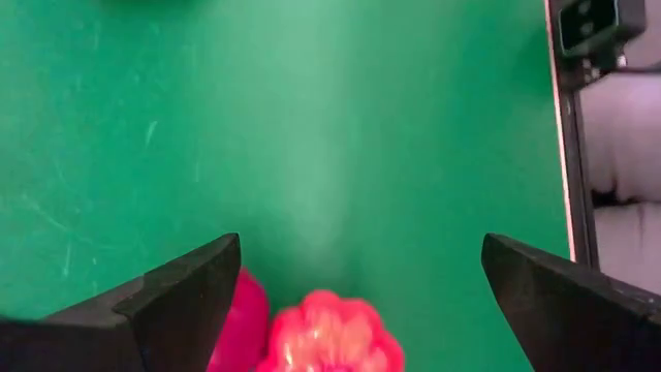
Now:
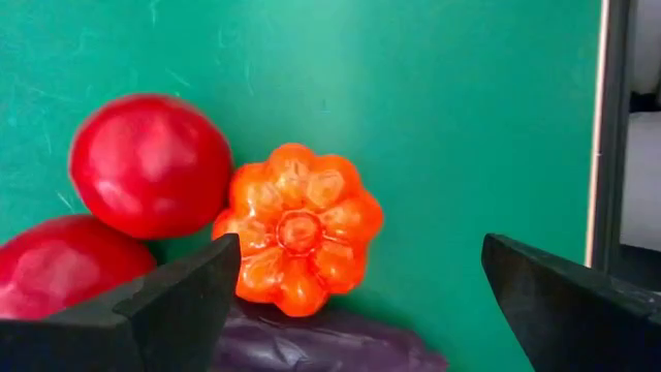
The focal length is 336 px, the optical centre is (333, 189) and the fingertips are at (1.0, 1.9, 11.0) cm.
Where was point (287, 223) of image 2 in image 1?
out of view
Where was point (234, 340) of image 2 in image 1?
out of view
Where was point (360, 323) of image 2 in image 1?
out of view
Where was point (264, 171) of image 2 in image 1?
[302, 323]
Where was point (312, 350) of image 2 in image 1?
out of view
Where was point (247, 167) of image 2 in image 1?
[285, 320]
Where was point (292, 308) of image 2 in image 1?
out of view
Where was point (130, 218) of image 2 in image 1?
out of view
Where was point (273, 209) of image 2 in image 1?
[312, 364]
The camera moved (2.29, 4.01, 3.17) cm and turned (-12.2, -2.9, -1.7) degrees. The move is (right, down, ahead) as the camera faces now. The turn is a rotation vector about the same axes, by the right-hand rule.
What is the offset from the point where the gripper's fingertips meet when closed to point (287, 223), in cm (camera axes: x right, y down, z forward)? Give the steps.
Match in image 1: out of view, so can't triangulate
Depth by eye: about 15.3 cm
Right of the camera = (x - centre x) * depth / focal length = (287 - 333) * 15.3 / 336 = -2.1 cm
Down from the camera = (y - centre y) * depth / focal length = (223 - 189) * 15.3 / 336 = 1.5 cm
Offset = (right, down, depth) - fingertips = (-2.1, 1.5, 15.3) - (1.0, 1.9, 11.0) = (-3.1, -0.4, 4.3) cm
Between the fingers? no
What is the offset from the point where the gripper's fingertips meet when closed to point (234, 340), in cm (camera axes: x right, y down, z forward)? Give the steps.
Match in image 1: out of view, so can't triangulate
Depth by eye: about 16.5 cm
Right of the camera = (x - centre x) * depth / focal length = (234 - 333) * 16.5 / 336 = -4.9 cm
Down from the camera = (y - centre y) * depth / focal length = (340 - 189) * 16.5 / 336 = 7.4 cm
Offset = (right, down, depth) - fingertips = (-4.9, 7.4, 16.5) - (1.0, 1.9, 11.0) = (-5.9, 5.5, 5.5) cm
Between the fingers? no
